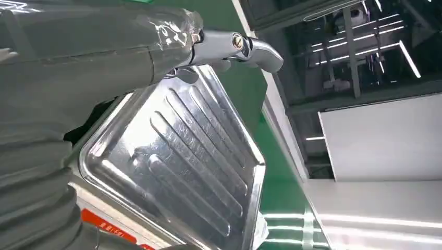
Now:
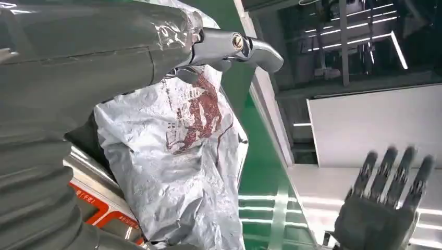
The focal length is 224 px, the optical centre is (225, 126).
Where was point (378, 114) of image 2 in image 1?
[393, 124]
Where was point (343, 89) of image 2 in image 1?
[355, 100]
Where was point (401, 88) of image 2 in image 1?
[415, 96]
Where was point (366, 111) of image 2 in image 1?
[381, 121]
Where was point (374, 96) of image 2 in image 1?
[388, 106]
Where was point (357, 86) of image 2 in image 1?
[369, 97]
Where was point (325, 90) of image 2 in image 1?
[336, 102]
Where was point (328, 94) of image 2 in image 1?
[340, 106]
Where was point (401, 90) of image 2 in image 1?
[415, 99]
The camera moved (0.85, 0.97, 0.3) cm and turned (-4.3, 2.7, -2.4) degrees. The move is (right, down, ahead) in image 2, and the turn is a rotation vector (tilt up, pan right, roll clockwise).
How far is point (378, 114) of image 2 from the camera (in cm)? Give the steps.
In image 1: (393, 124)
Lens distortion: small
With the camera's turn undone = (393, 124) rotated by (4.3, -2.7, 2.4) degrees = (378, 114)
Disparity in x = 378 − 378 = 0 px, too small to triangulate
Depth by eye ≈ 282.6 cm
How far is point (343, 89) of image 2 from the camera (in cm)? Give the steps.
In image 1: (355, 100)
Lens distortion: small
With the camera's turn undone = (355, 100) rotated by (4.3, -2.7, 2.4) degrees = (344, 89)
Disparity in x = 344 − 343 = 1 px, too small to triangulate
Depth by eye ≈ 285.1 cm
